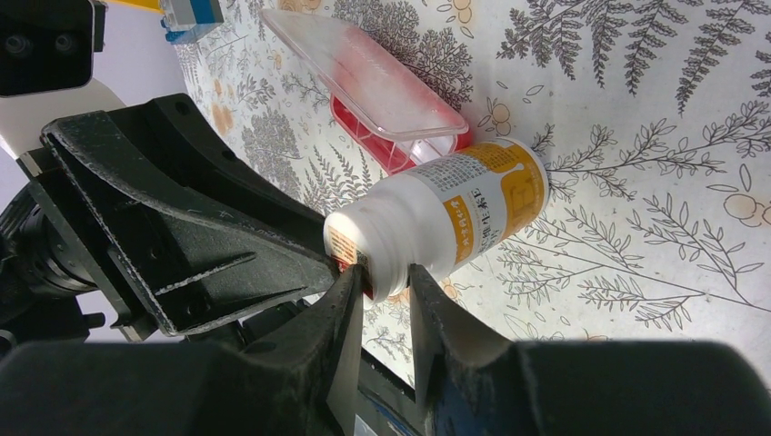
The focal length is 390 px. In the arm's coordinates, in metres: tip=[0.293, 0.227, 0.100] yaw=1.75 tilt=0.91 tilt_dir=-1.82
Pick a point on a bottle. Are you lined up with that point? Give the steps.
Bottle: at (440, 211)
Going straight down, the gripper lands at: (532, 193)
Offset right in the picture ≈ 0.001 m
Offset up in the picture ≈ 0.016 m, after correcting for the viewing angle (in raw pixels, the point is below the landing spot)
Picture right, in the arm's axes = (cos(yaw), sin(yaw)) = (cos(1.75), sin(1.75)) = (-0.178, 0.984)
Picture up, in the arm's axes = (-sin(yaw), cos(yaw)) = (-0.984, -0.178)
Move = offset right × picture right + offset up × picture up = 0.001 × (-0.178, 0.984) + 0.016 × (-0.984, -0.178) = (-0.016, -0.002) m
Target = tip + move = (0.293, 0.227) + (-0.016, -0.002) = (0.277, 0.225) m
Length of the move = √((-0.016)² + (-0.002)²) = 0.016 m
Lined up (within 0.02 m)? 0.016 < 0.02, so yes
